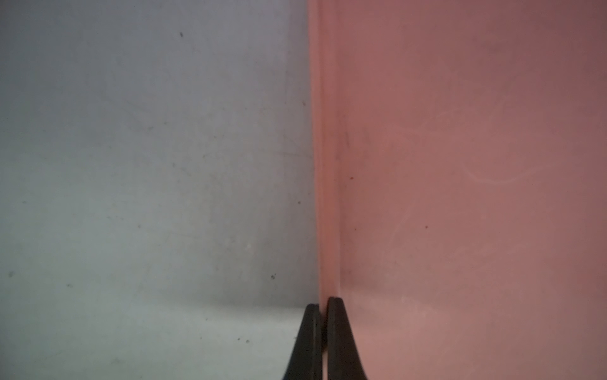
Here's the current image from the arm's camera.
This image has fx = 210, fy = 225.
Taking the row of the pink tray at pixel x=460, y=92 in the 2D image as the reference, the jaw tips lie below it.
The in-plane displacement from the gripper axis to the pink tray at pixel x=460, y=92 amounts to 2.2 inches to the right and 3.2 inches up.
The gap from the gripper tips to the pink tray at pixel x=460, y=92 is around 4.0 inches.
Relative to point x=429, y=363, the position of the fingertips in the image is higher.
